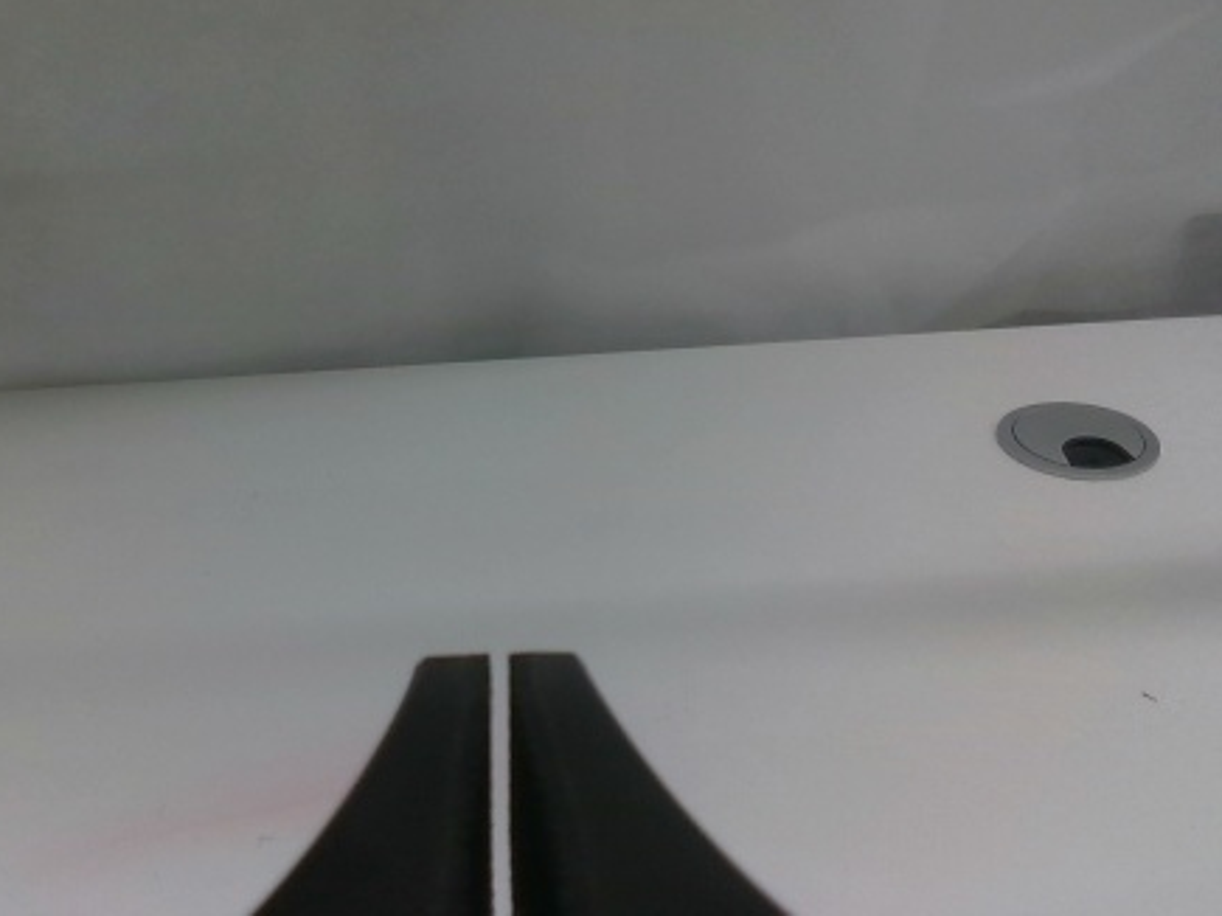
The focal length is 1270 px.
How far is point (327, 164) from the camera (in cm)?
55.6
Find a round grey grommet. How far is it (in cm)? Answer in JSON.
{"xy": [1071, 439], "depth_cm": 48.2}
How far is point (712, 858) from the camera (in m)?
0.081
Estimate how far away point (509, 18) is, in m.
0.529
